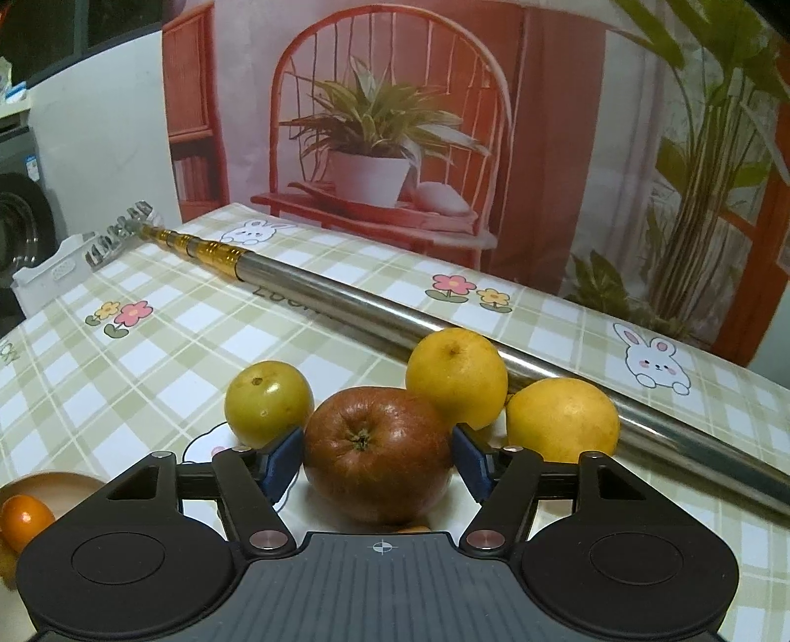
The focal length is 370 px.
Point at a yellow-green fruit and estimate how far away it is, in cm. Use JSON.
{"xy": [454, 369], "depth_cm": 17.1}
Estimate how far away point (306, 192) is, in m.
0.622
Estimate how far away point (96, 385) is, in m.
0.219
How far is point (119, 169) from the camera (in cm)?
97.7
